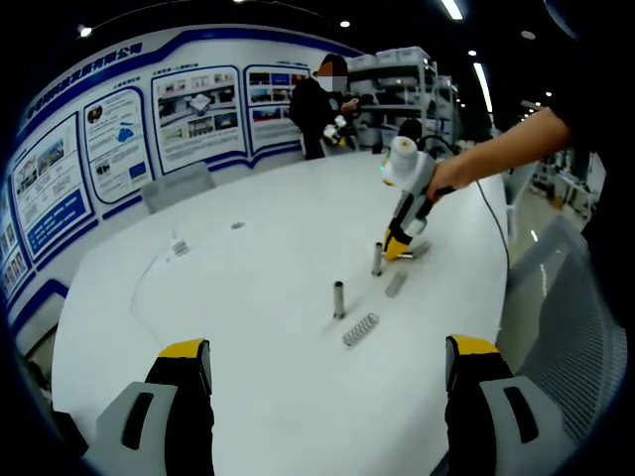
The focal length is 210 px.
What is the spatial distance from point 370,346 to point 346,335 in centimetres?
3.2

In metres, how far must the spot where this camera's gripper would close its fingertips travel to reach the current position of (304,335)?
0.147

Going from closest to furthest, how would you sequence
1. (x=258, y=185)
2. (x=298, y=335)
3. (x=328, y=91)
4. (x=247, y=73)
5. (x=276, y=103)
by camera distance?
1. (x=298, y=335)
2. (x=258, y=185)
3. (x=328, y=91)
4. (x=247, y=73)
5. (x=276, y=103)

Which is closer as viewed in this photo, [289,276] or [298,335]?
[298,335]

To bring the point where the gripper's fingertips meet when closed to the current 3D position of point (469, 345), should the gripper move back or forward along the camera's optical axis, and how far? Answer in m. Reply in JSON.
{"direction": "back", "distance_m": 0.039}

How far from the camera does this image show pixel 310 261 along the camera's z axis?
15.00 inches

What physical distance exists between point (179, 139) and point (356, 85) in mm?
2567

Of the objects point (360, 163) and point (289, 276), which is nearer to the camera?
point (289, 276)

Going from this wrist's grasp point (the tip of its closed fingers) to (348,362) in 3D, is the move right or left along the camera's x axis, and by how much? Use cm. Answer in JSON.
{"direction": "right", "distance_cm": 2.4}

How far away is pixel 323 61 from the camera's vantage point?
1.231 m

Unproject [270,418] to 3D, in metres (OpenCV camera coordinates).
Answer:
(-0.055, 0.179, 0.153)

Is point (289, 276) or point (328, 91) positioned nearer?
point (289, 276)

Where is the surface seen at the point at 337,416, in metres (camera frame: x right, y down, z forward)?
(0.013, 0.171, 0.156)

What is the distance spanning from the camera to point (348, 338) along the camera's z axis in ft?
0.754

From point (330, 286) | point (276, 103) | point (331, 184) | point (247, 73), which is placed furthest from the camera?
point (276, 103)

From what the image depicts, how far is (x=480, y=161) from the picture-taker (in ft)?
0.734

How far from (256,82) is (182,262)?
231.2 centimetres

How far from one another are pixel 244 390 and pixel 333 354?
113 millimetres

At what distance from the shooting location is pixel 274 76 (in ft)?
6.051

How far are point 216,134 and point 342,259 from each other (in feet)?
6.899

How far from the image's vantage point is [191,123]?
1.496 m

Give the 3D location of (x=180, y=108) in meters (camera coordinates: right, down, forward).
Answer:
(-1.376, -1.279, 1.333)

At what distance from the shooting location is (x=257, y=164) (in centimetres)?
221.8

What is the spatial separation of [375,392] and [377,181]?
0.757 metres

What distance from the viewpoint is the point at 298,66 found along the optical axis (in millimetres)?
1966

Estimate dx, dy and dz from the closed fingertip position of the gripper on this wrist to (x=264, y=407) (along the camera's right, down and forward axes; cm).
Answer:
(-6.7, 11.3, 4.9)

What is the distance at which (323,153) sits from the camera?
1.485 metres
